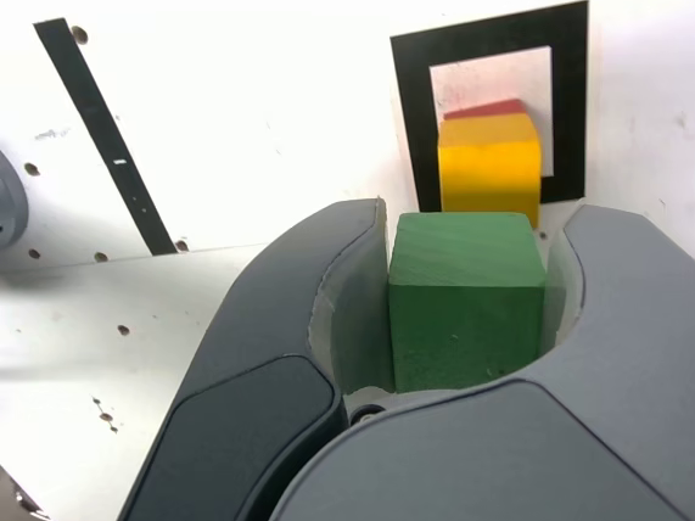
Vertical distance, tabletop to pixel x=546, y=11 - 0 cm.
